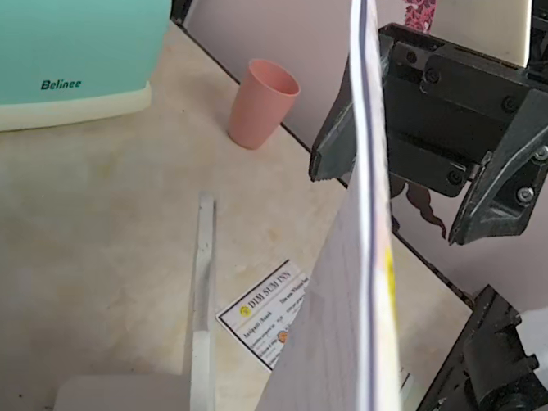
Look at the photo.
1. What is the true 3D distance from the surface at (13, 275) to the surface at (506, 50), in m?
0.45 metres
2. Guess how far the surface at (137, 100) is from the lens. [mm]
729 millimetres
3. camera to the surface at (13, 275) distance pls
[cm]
53 centimetres
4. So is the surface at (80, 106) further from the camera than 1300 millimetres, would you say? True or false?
false
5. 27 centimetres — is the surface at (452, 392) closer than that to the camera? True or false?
false
